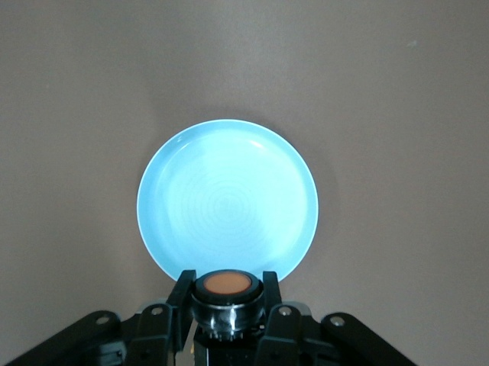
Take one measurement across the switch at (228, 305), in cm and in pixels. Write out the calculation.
Real span: about 3.3 cm
Endpoints: (228, 270), (228, 340)
Span in pixels = 340 - 270 = 70 px
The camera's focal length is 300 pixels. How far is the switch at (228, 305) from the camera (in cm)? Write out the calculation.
Distance = focal length * real span / span in pixels = 300 * 3.3 / 70 = 14.1 cm
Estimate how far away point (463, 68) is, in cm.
31.1
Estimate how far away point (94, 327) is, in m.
0.105
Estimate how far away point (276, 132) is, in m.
0.316
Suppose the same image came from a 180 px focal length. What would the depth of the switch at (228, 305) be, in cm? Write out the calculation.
Distance = focal length * real span / span in pixels = 180 * 3.3 / 70 = 8.5 cm
